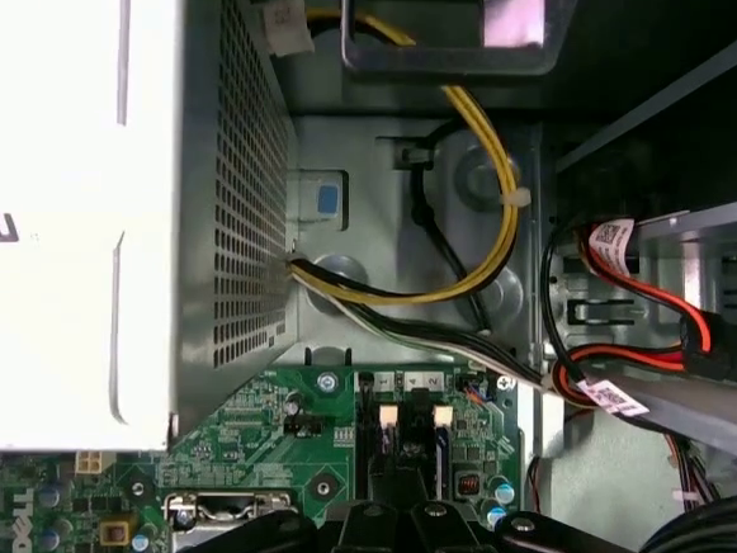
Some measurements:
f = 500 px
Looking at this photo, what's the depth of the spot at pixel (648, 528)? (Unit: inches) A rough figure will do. Around 9 in.
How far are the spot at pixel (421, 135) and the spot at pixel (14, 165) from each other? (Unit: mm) That's roughly 181 mm.
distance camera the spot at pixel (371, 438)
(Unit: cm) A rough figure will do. Estimated at 20 cm.
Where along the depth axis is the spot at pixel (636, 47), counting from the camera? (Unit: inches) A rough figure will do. Estimated at 6 in.
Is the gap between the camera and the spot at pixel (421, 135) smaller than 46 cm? Yes
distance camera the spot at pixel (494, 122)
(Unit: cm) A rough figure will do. The camera is 22 cm from the spot at pixel (494, 122).
